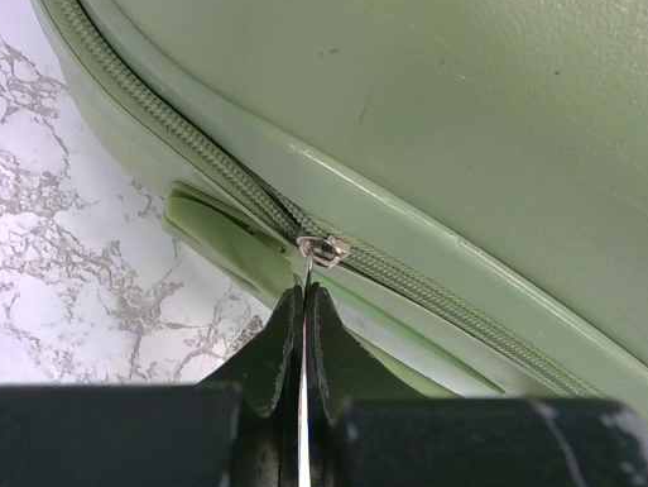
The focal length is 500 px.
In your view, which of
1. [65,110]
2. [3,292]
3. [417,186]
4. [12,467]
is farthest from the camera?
[65,110]

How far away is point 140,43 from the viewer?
11.7 centimetres

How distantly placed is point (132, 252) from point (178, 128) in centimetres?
12.3

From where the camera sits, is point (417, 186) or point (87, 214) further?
point (87, 214)

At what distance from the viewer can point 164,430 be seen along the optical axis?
3.2cm

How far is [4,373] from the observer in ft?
0.658

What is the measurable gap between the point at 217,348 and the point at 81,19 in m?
0.158

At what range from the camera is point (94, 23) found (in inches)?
4.67

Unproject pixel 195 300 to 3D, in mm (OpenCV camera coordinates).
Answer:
(-62, 27, 236)

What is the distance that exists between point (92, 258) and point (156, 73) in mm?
130

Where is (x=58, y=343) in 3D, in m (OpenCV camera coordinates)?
(-0.115, 0.043, 0.210)

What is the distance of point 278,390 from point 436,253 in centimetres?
5.5

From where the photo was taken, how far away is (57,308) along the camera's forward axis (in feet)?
0.696

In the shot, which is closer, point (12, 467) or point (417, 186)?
point (12, 467)

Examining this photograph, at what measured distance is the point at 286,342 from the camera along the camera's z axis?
10.1 cm

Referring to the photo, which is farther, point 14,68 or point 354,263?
point 14,68

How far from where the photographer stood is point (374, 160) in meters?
0.112

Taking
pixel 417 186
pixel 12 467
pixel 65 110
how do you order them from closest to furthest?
pixel 12 467
pixel 417 186
pixel 65 110

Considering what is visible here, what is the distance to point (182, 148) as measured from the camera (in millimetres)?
125

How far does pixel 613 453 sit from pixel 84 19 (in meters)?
0.134

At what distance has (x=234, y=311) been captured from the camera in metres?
0.242

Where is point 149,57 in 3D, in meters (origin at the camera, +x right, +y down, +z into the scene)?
(-0.042, -0.045, 0.118)
